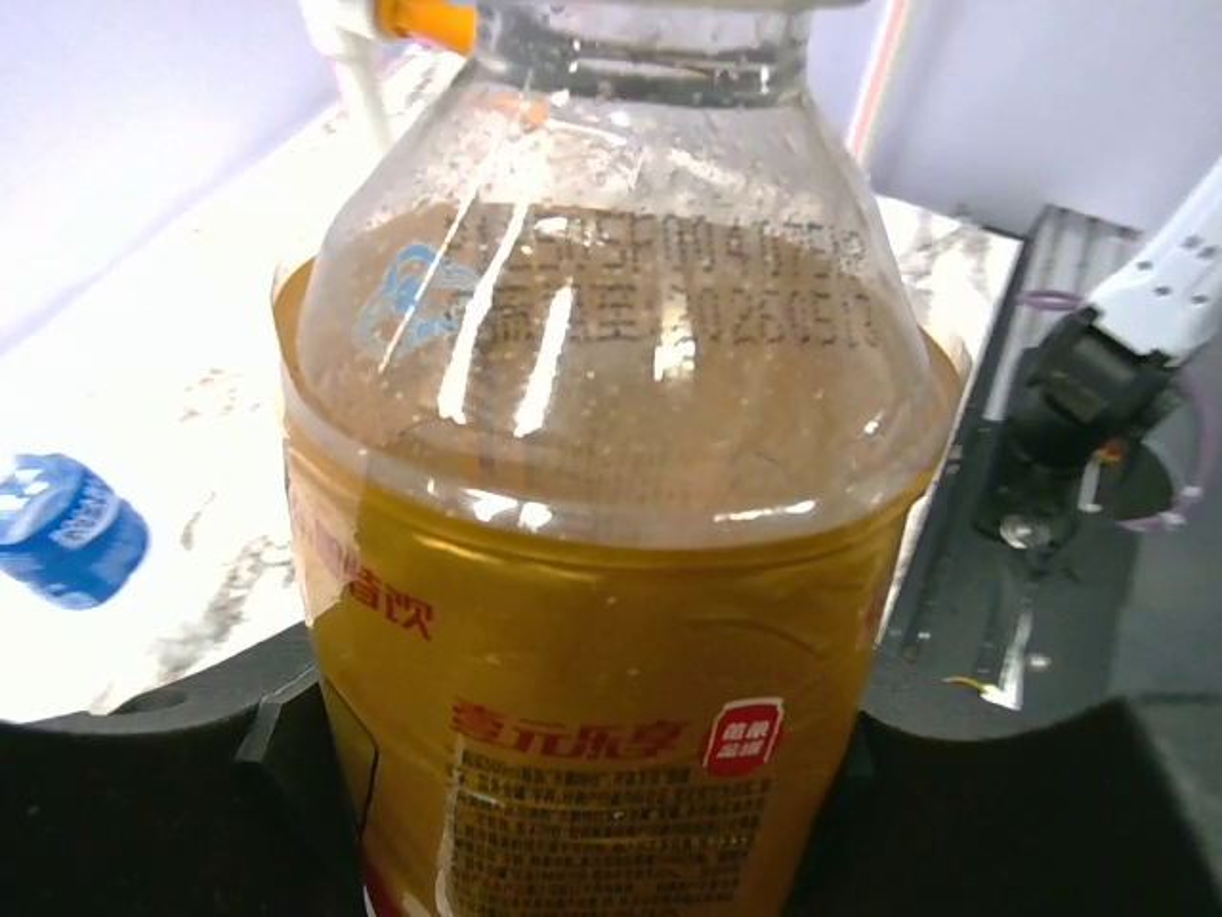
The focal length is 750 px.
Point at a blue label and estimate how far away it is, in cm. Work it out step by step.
Pixel: (73, 539)
Opposite edges: (26, 586), (100, 479)
Apparent size = sqrt((100 - 26)**2 + (586 - 479)**2) = 130 px
Actual size ~ 6.3 cm
Distance = focal length * actual size / apparent size = 750 * 6.3 / 130 = 36.3 cm
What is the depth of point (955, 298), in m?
0.685
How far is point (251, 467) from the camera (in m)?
0.567
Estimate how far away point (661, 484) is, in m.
0.063
